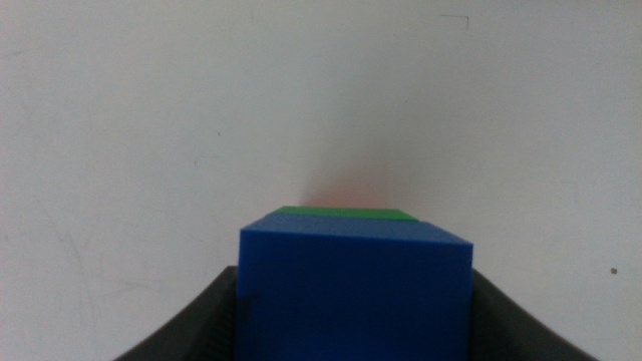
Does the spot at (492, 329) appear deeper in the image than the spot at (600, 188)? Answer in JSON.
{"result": false}
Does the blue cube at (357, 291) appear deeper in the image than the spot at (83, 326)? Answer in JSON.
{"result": false}
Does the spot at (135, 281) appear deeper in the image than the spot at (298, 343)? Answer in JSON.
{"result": true}
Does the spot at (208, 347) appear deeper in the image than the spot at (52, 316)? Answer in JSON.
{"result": false}
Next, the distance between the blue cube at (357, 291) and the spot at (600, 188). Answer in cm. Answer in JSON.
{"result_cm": 19.4}
